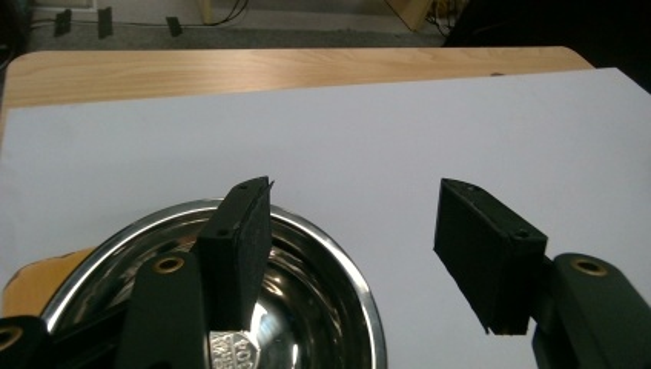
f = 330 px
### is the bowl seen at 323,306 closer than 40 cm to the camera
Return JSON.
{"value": true}

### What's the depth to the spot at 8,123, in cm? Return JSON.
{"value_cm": 22.4}

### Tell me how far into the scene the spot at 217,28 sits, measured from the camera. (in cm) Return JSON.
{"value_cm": 146.2}

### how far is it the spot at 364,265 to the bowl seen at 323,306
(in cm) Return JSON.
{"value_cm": 5.7}

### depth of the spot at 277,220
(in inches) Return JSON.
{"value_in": 6.9}

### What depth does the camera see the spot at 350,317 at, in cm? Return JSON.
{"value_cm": 16.2}

